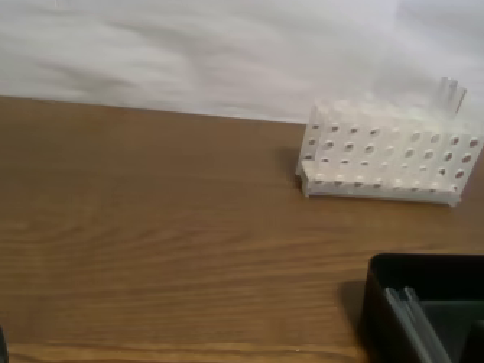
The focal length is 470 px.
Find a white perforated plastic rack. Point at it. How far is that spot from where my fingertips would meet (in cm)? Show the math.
Where the fingertips would meet: at (230, 349), depth ≈ 9.6 cm
White perforated plastic rack: at (382, 151), depth ≈ 48.7 cm
Forward = object depth − fingertip depth = 48.7 − 9.6 = 39.1 cm
Right of the fingertips ≈ 15.8 cm
Down from the fingertips ≈ -6.2 cm
Straight-line distance = √(forward² + right² + down²) = √(39.1² + 15.8² + (-6.2)²) = 42.6 cm
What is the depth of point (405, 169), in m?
0.501
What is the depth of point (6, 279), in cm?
33.8
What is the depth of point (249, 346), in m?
0.319
